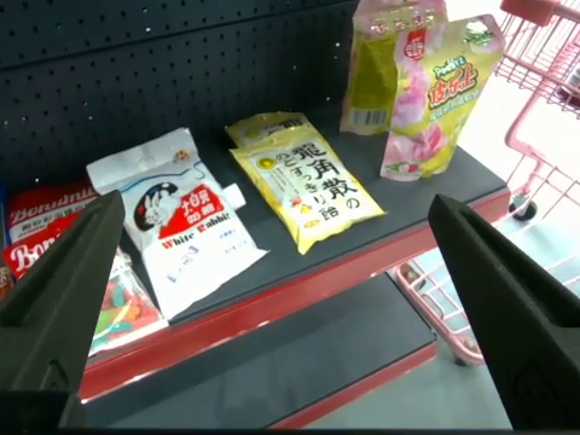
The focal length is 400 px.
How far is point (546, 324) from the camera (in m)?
0.077
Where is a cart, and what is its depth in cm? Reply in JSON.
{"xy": [541, 228], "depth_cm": 123.0}
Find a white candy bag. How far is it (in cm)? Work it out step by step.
Position in the image: (192, 239)
Endpoints: (132, 240), (219, 185)
Apparent size = √((219 − 132)² + (240 − 185)²) = 103 px
True size ≈ 12.4 cm
Depth = focal length × true size ÷ apparent size = 400 × 12.4 ÷ 103 = 48.2 cm
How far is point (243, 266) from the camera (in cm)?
45.7
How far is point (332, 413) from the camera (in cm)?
82.4
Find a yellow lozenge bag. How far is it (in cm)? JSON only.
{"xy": [318, 198], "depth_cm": 50.7}
